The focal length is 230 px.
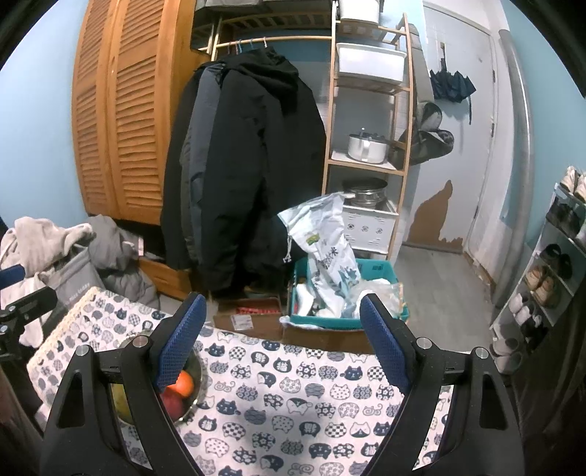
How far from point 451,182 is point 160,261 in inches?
76.14

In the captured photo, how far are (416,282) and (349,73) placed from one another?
122.9cm

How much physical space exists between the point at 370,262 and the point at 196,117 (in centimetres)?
75.2

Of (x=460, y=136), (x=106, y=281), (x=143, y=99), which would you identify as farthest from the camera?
(x=460, y=136)

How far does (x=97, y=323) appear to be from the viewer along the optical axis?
441 mm

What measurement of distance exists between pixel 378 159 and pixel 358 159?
77 millimetres

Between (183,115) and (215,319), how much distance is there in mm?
732

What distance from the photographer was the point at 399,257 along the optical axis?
1479mm

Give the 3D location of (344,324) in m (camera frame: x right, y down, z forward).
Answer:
(0.167, 0.240, 0.572)

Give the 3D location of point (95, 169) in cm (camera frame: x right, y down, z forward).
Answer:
(-90.2, -32.5, 77.3)

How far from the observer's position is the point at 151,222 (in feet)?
2.694

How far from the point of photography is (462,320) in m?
0.915

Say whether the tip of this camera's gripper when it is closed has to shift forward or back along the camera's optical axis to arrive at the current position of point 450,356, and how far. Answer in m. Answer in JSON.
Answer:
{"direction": "back", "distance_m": 0.067}

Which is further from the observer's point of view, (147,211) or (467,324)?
(467,324)

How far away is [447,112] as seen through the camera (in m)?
1.072

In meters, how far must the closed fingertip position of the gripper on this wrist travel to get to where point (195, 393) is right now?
0.358

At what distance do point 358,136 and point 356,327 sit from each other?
65.0cm

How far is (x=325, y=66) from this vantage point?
813mm

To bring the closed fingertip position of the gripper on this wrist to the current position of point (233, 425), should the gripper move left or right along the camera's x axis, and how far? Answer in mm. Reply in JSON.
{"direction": "left", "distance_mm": 90}

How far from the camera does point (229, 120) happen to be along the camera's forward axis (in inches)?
21.49

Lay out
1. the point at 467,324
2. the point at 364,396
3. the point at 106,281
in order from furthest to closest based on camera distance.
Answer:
1. the point at 467,324
2. the point at 106,281
3. the point at 364,396

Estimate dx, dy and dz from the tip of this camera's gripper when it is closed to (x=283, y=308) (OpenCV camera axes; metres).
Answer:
(0.000, 0.245, 0.733)

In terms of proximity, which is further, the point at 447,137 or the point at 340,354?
the point at 447,137

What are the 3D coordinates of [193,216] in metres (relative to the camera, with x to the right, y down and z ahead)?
(-0.271, -0.062, 0.642)

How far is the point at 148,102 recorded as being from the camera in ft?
1.912

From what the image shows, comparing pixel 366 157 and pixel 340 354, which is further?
pixel 366 157

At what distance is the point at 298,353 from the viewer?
1.447 feet
